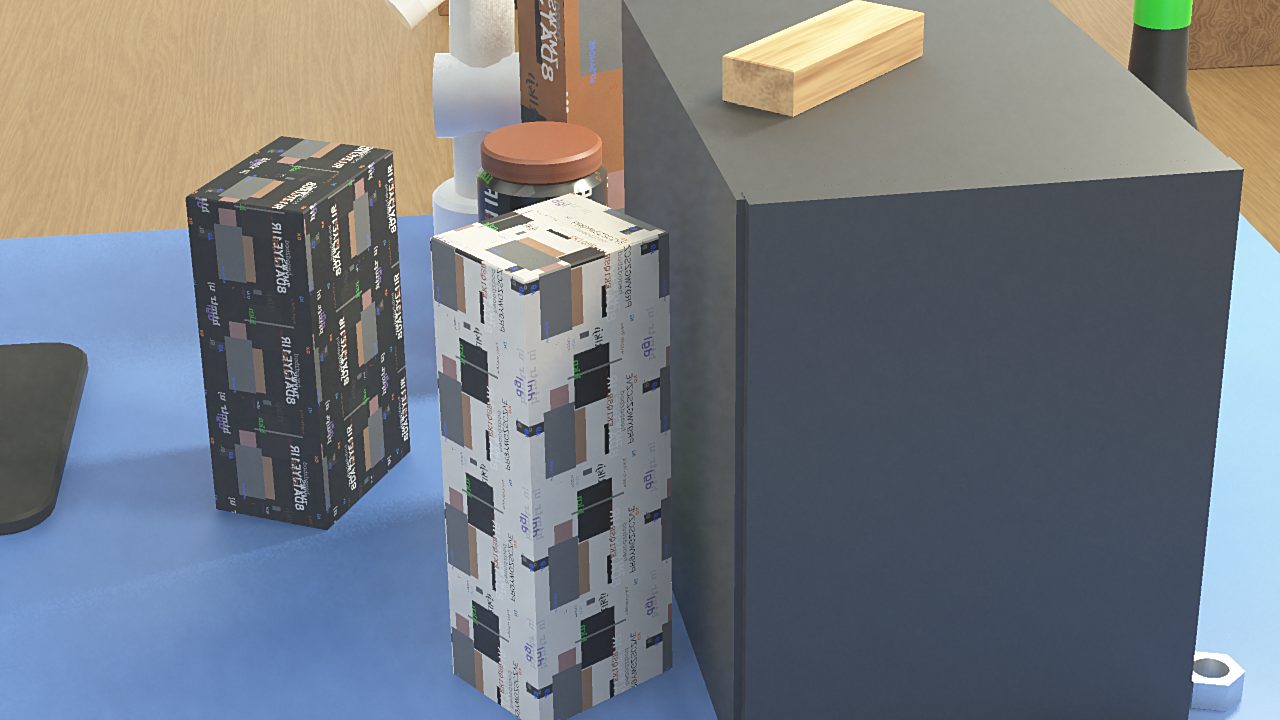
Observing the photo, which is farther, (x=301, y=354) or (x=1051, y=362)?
(x=301, y=354)

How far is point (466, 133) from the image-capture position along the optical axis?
1503 millimetres

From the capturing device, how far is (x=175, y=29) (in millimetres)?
4555

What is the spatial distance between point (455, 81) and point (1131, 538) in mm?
645

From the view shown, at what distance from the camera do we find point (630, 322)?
38.89 inches

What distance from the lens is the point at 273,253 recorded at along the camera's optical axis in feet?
3.742

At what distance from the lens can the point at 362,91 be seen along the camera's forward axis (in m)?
4.200

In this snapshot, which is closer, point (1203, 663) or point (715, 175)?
point (715, 175)

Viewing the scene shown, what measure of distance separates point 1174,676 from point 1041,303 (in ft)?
0.636

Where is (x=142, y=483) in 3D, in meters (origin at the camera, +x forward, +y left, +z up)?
(1.247, 0.262, -0.065)

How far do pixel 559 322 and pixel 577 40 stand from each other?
1.365 feet

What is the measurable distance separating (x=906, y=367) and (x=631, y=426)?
134 mm

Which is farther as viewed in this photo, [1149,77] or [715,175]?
[1149,77]

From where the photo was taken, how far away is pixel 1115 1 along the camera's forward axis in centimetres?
464.9

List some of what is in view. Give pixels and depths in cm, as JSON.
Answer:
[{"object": "box", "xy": [300, 328], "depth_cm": 115.3}, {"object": "block", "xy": [822, 57], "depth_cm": 99.2}]

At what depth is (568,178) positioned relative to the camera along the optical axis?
1304 mm

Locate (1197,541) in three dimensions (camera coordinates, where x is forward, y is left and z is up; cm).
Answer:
(99.1, -23.3, -7.6)

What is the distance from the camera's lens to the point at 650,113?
3.576 ft
